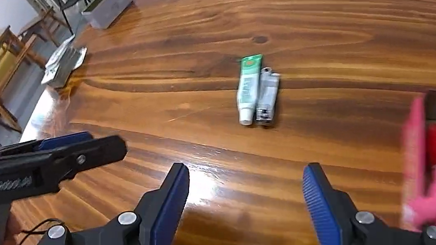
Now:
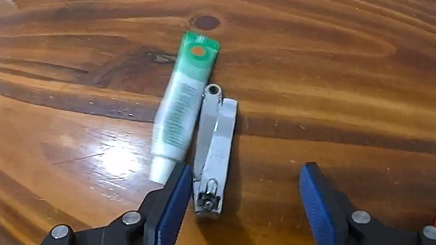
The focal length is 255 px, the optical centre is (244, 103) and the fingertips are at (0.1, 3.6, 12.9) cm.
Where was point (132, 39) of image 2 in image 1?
[220, 52]
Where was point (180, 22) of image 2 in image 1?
[246, 41]
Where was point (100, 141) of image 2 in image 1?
[208, 102]
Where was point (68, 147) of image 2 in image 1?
[188, 108]
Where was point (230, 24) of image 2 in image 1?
[275, 39]
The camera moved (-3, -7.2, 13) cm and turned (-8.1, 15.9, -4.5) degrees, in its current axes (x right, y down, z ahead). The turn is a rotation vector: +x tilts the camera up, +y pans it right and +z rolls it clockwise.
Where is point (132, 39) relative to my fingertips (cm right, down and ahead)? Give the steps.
Same point in image 1: (220, 52)
Lens distortion: too large to triangulate
Estimated depth: about 17.5 cm
Right of the camera: about -8.5 cm
Down from the camera: about -4.9 cm
From the fingertips = (right, down, depth) - fingertips = (-8.5, -4.9, 17.5) - (0.1, 3.6, 12.9) = (-8.6, -8.5, 4.6) cm
Between the fingers? no
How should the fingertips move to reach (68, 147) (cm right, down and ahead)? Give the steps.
Same point in image 1: (188, 108)
Lens distortion: too large to triangulate
Estimated depth: about 13.9 cm
Right of the camera: about -11.8 cm
Down from the camera: about 3.0 cm
From the fingertips = (right, down, depth) - fingertips = (-11.8, 3.0, 13.9) - (0.1, 3.6, 12.9) = (-11.9, -0.6, 1.0) cm
Between the fingers? no
